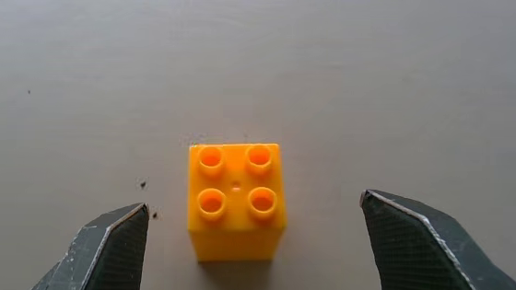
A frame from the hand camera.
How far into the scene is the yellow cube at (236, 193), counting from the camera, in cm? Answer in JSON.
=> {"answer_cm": 11.2}
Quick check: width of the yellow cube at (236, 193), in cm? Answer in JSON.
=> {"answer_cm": 2.9}
